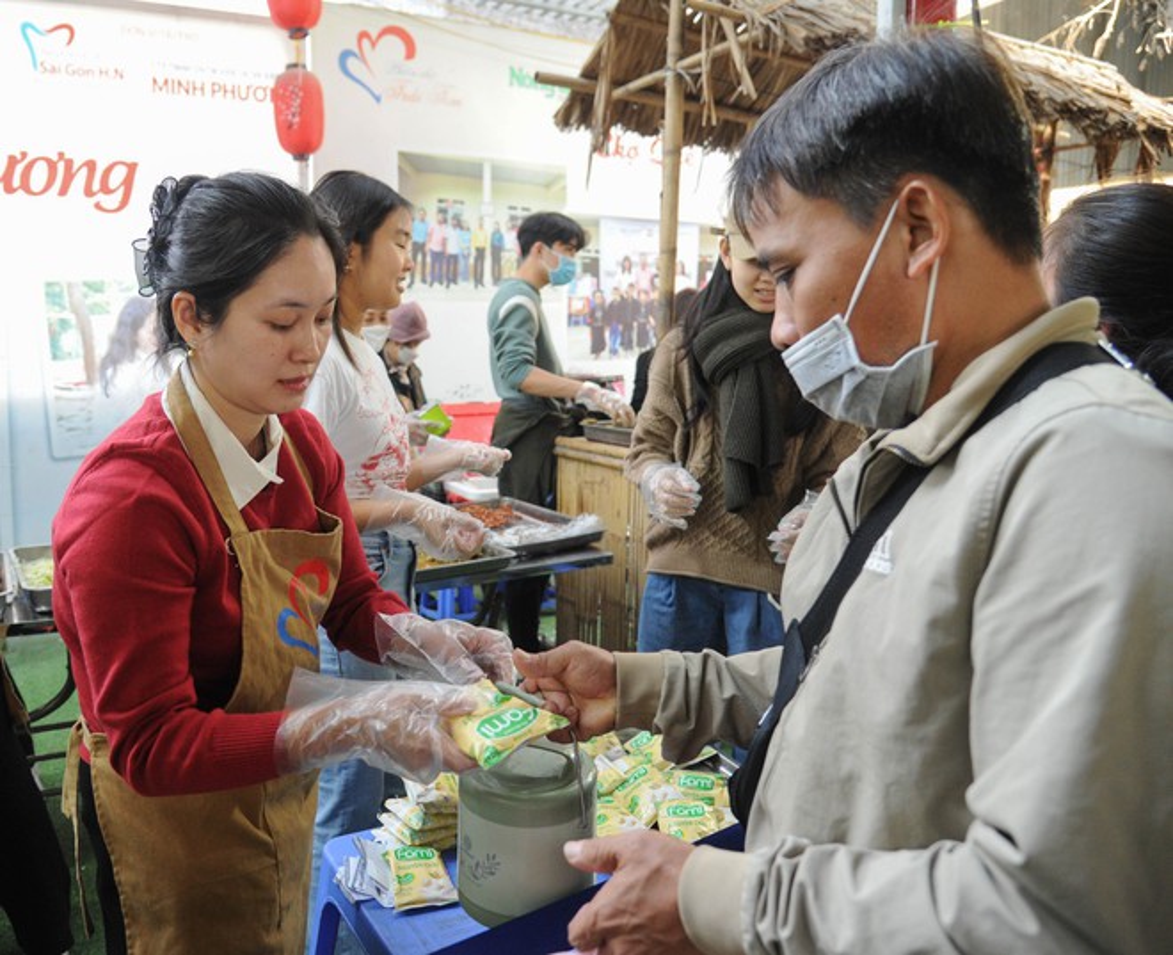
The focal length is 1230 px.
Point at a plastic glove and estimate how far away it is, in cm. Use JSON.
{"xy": [372, 726], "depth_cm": 118.5}
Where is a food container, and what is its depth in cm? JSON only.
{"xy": [523, 831], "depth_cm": 112.4}
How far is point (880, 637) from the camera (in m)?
0.93
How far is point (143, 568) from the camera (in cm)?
114.2
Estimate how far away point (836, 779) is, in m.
0.95
